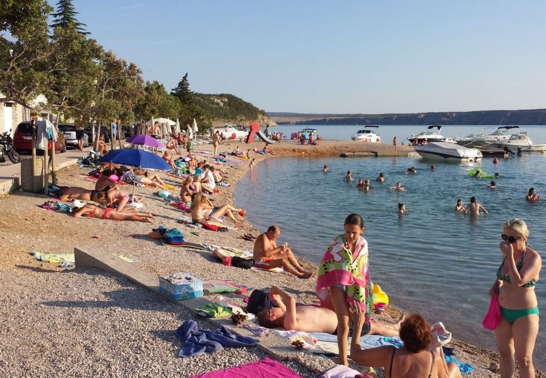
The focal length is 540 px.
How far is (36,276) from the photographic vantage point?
8070 mm

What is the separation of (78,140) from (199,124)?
3210cm

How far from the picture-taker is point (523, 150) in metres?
59.3

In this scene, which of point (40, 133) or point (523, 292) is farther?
point (40, 133)

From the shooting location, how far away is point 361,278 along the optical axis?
5312 mm

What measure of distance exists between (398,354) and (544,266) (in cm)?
997

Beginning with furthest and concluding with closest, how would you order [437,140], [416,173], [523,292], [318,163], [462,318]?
[437,140] → [318,163] → [416,173] → [462,318] → [523,292]

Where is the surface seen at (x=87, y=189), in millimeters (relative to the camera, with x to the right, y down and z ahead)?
(-5334, 18, 15703)

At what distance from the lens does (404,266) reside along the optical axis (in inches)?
504

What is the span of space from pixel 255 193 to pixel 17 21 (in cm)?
1768

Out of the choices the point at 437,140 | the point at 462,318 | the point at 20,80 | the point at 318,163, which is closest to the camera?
the point at 462,318

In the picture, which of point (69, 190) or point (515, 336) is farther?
point (69, 190)

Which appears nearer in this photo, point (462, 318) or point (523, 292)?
point (523, 292)

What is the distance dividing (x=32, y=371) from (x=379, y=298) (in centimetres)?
592

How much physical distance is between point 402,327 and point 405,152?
176 feet

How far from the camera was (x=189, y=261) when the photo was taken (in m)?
10.2

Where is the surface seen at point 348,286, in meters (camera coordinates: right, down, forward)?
(0.74, 0.95, 5.30)

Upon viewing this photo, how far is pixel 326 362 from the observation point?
17.4ft

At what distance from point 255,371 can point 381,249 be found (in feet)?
33.5

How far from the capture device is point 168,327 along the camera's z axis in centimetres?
599

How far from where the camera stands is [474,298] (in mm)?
10469

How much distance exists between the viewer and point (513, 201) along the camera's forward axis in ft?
83.8

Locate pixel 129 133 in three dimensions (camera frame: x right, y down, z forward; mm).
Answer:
(-12384, -4805, 47031)
